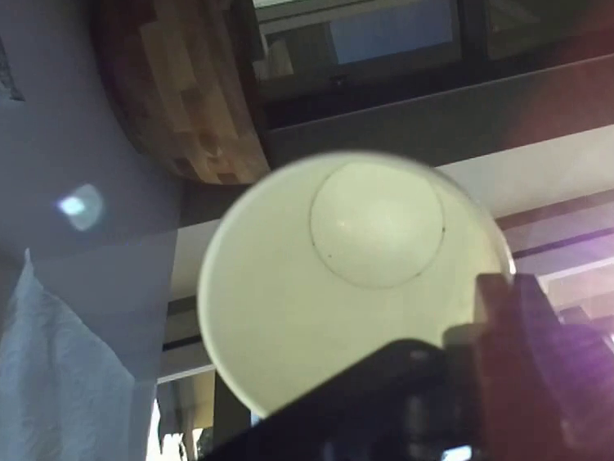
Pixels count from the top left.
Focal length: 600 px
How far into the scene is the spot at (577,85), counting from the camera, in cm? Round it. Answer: The depth is 99 cm.
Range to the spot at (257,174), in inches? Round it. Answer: About 29 in.
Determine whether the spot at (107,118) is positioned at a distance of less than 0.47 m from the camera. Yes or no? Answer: No.
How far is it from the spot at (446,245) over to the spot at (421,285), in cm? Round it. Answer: It's about 2 cm.
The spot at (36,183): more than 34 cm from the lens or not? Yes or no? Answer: Yes.
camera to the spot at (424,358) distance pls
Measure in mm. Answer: 114 mm from the camera.
